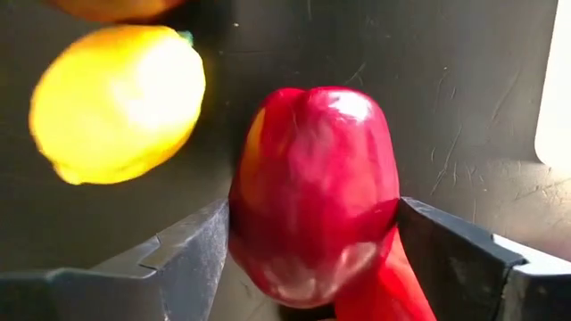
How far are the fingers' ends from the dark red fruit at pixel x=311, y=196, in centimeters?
The dark red fruit at pixel x=311, y=196 is 1.3 cm away.
